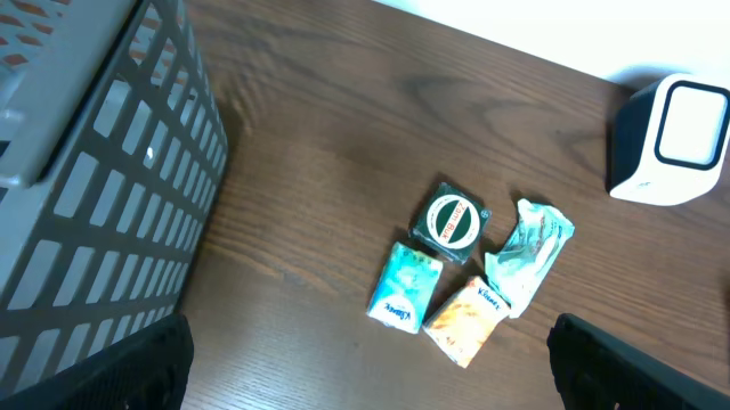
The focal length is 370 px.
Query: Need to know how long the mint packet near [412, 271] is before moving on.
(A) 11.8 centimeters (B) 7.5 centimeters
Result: B
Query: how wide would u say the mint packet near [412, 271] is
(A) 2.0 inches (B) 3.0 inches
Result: A
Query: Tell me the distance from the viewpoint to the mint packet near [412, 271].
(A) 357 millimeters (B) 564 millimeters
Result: A
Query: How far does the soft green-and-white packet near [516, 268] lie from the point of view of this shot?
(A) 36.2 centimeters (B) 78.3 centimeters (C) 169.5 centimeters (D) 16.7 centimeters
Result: A
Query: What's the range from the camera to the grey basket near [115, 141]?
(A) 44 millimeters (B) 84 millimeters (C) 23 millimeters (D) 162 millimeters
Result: D
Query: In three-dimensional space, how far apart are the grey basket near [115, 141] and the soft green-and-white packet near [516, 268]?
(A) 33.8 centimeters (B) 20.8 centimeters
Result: A
